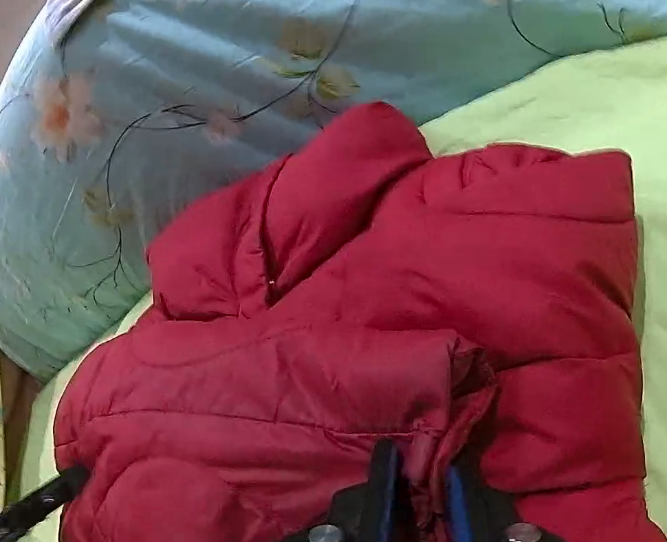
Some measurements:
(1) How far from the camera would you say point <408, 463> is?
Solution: ~9.9 cm
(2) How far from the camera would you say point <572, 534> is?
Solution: ~8.3 cm
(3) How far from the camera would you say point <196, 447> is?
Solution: ~14.3 cm
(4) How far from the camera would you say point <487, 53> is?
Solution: ~27.1 cm
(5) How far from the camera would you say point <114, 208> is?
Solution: ~40.1 cm
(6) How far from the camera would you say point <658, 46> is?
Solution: ~21.3 cm
